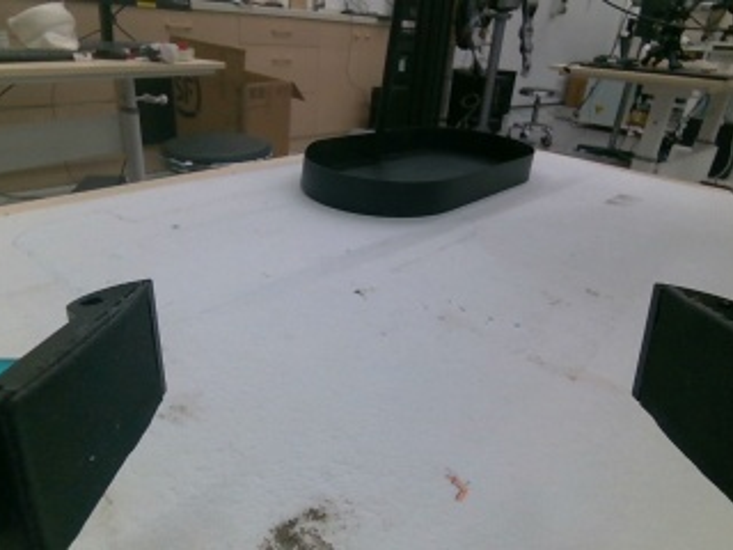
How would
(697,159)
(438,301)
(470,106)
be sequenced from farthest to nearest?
1. (470,106)
2. (697,159)
3. (438,301)

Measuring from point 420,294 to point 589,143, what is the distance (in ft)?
12.804

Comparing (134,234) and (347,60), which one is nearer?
(134,234)

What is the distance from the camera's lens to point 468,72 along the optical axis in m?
3.665

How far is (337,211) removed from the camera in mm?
410

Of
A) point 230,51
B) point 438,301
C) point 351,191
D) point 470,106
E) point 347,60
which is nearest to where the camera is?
point 438,301

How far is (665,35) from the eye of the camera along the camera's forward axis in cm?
216.8

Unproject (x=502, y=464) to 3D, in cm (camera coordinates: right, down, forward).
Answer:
(4.9, 6.9, 18.2)

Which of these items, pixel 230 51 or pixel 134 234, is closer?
pixel 134 234

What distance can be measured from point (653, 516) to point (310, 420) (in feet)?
0.402

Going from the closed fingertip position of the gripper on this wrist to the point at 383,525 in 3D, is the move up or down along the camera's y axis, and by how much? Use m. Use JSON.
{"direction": "down", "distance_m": 0.071}

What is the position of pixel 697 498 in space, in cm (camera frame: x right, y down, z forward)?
(11.5, 7.8, 17.6)

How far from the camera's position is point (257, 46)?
107.46 inches

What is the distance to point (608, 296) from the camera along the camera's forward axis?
1.018 feet

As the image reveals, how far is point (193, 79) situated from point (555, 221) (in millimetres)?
2345

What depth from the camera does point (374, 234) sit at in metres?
0.372

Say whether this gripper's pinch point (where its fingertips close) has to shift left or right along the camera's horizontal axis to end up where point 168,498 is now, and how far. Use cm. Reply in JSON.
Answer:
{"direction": "left", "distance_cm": 6.9}

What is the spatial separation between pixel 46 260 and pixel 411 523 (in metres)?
0.263

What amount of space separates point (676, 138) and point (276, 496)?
3117 millimetres

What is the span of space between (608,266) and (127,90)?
194.2 centimetres

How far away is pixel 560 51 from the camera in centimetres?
396.5

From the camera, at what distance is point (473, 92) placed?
376.1 cm

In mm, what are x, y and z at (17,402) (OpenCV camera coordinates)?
(-36, 13, 50)

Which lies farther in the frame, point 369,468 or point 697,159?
point 697,159

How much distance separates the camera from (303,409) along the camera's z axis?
0.198 metres

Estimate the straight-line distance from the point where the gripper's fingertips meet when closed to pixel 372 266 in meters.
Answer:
0.207

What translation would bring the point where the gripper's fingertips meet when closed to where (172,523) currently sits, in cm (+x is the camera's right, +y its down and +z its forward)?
(-6.4, 6.8, 3.4)
